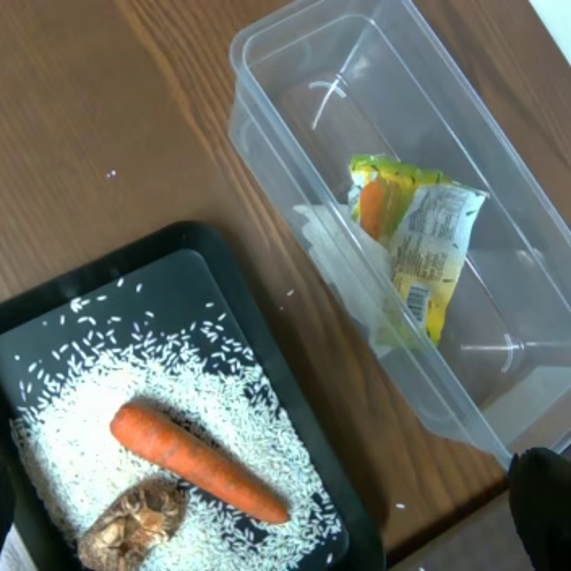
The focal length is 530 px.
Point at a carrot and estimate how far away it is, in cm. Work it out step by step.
Position in the image: (146, 430)
Edges: (116, 416), (286, 508)
Size in pixels = √((286 - 116)² + (508 - 416)²) = 193 px
Physical size ≈ 13.1 cm
Distance from the camera = focal length × physical size / size in pixels = 530 × 13.1 / 193 = 36.0 cm
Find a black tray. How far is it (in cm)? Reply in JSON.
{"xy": [185, 245], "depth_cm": 37.9}
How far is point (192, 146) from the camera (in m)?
0.401
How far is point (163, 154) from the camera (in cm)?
39.5
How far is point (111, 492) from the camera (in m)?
0.346
